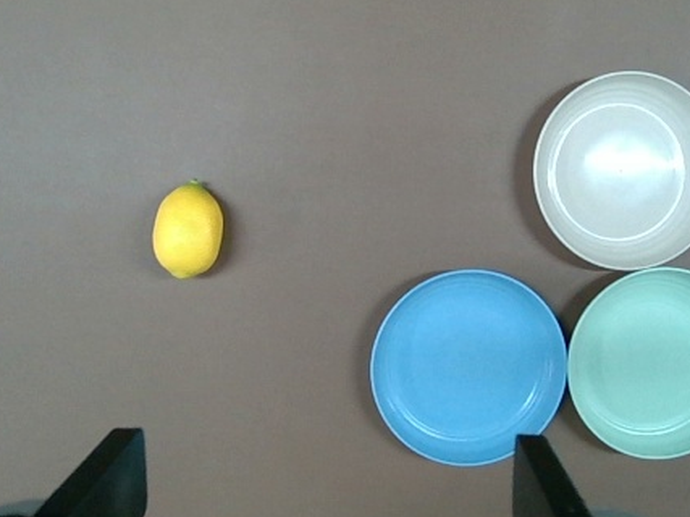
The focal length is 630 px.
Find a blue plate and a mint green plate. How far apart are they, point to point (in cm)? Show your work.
Blue plate: at (471, 346), depth ≈ 64.0 cm
Mint green plate: at (661, 346), depth ≈ 64.7 cm
Difference across the image ≈ 20.0 cm
Depth difference = 64.7 - 64.0 = 0.7 cm
Total distance = sqrt(difference across the image^2 + depth difference^2) = sqrt(20.0^2 + 0.7^2) = 20.0 cm
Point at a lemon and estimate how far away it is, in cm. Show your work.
Pixel: (188, 225)
Edge pixels: (187, 183), (187, 277)
Size in the image = 277 - 183 = 94 px
True size ≈ 8.6 cm
Depth = focal length * true size / size in the image = 630 * 8.6 / 94 = 57.6 cm
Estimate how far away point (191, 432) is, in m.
0.633
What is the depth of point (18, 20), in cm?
60.5
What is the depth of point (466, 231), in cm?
64.1
